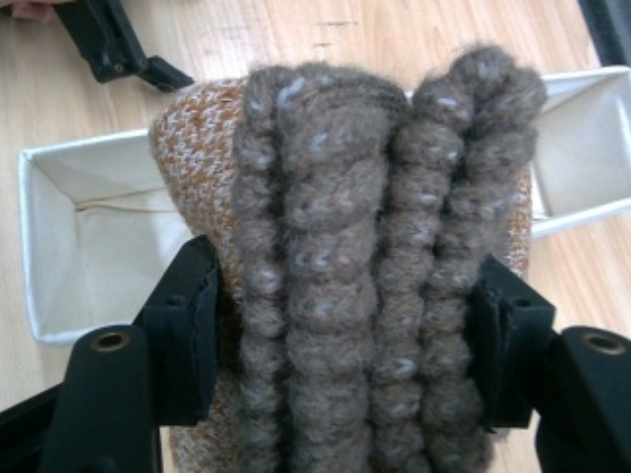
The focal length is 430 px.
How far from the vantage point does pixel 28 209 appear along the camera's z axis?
0.634 feet

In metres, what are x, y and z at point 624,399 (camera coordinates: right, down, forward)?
(0.040, 0.021, 0.058)

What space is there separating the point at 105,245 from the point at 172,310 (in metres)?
0.248

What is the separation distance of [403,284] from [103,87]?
32.0 centimetres

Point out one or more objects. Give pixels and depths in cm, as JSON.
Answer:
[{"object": "box", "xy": [60, 227], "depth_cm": 24.2}, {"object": "wool", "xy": [365, 257], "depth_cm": 7.3}]

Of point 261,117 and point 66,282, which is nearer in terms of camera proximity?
point 261,117

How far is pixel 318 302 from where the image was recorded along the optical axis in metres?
0.071

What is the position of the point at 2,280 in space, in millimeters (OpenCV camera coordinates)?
(-210, 30, 274)

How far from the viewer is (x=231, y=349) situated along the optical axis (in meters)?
0.092

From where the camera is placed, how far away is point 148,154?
0.783ft

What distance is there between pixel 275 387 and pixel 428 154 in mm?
50

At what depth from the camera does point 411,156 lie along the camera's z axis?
76mm

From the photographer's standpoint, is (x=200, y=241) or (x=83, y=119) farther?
(x=83, y=119)

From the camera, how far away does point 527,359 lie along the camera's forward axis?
2.95 inches

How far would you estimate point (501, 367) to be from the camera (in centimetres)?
7.5

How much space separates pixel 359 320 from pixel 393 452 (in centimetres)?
2.6

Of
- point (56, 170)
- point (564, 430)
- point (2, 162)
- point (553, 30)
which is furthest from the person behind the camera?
point (553, 30)

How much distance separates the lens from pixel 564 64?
44.0cm
